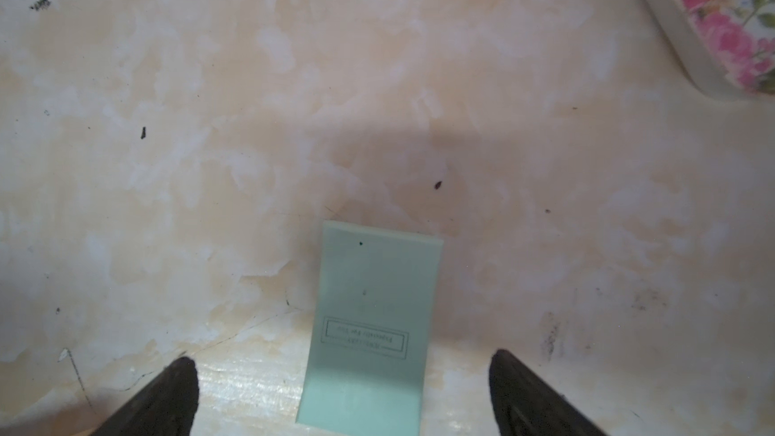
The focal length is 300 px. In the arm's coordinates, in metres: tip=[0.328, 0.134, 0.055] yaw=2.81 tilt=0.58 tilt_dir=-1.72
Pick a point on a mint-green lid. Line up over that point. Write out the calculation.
Mint-green lid: pixel (371, 329)
Going straight down, the gripper lands at: (353, 340)
Error right in the picture ≈ 0.007 m
Error up in the picture ≈ 0.004 m
Picture right, in the arm's axes = (cos(yaw), sin(yaw)) = (cos(2.81), sin(2.81)) = (-0.946, 0.326)
Picture up, in the arm's axes = (-sin(yaw), cos(yaw)) = (-0.326, -0.946)
Move = error right · picture right + error up · picture up = 0.007 · (-0.946, 0.326) + 0.004 · (-0.326, -0.946) = (-0.008, -0.002) m
Goal = tip + move = (0.328, 0.134) + (-0.008, -0.002) = (0.320, 0.132) m
Length of the move = √((-0.008)² + (-0.002)²) = 0.008 m
Lined up before the move (within 0.02 m)? 0.008 < 0.02, so yes
